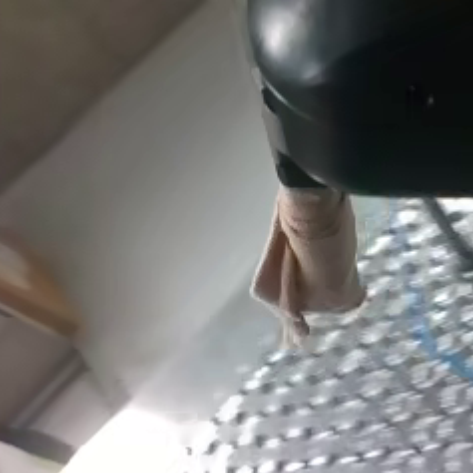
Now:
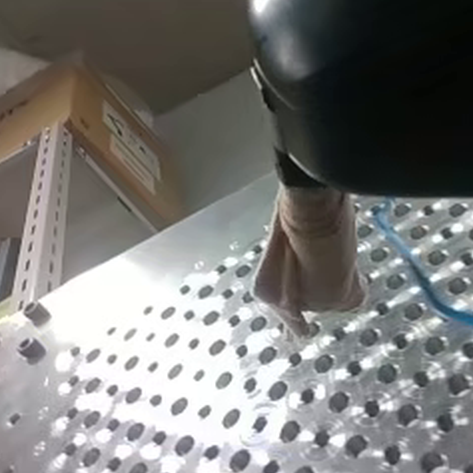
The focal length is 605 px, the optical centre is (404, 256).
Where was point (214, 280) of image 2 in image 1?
[241, 406]
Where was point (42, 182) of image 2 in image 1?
out of view
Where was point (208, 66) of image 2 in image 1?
[33, 135]
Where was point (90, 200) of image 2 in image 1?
out of view
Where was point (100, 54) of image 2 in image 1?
out of view
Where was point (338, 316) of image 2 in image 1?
[379, 408]
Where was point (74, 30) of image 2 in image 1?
out of view
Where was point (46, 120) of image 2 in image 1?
out of view
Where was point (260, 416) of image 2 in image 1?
out of view
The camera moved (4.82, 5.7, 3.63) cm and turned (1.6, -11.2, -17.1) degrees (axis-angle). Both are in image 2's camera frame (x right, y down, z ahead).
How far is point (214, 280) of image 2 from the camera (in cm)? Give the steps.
In image 1: (241, 406)
Lens distortion: small
With the camera's turn undone = (241, 406) rotated by (-1.6, 11.2, 17.1) degrees = (323, 382)
Disparity in x = 323 - 214 = 109 px
Pixels from centre = 323 - 404 = -81 px
Depth = (focal length · move right - pixels from centre · move ahead) / disparity = (605 · 4.82 - (-81) · 3.63) / 109 = (2916.1 - (-294.03)) / 109 = 3210.13 / 109 = 29.5 cm
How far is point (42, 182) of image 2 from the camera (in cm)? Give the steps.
In image 1: out of view, so can't triangulate
Depth by eye ≈ 107.2 cm
